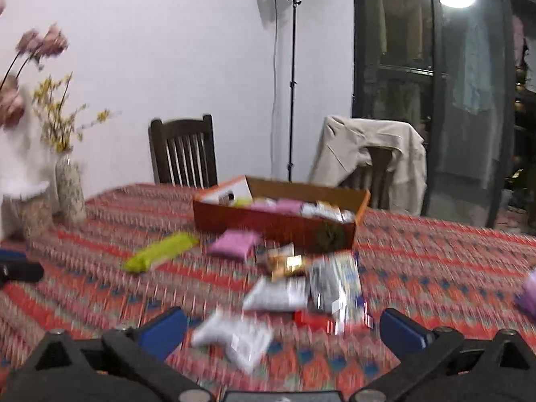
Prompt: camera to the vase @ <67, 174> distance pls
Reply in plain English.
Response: The vase @ <67, 174> is at a depth of 59.0cm.

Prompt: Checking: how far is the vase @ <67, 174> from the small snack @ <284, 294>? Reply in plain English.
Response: The small snack @ <284, 294> lies at a distance from the vase @ <67, 174> of about 62.5cm.

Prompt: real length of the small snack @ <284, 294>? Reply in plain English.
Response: Physically, the small snack @ <284, 294> is about 8.3cm in length.

